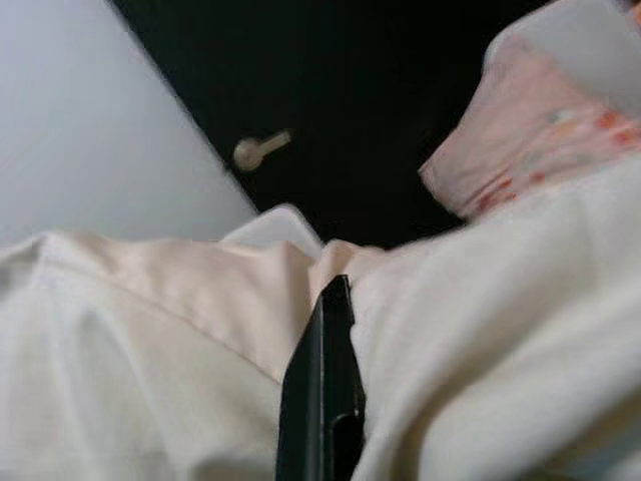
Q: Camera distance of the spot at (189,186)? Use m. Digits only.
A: 0.95
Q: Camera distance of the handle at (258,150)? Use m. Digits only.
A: 0.98
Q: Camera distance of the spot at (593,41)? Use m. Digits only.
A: 0.86
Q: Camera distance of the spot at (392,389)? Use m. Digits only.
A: 0.07
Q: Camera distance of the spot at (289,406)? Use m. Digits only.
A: 0.08
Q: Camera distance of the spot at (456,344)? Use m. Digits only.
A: 0.06
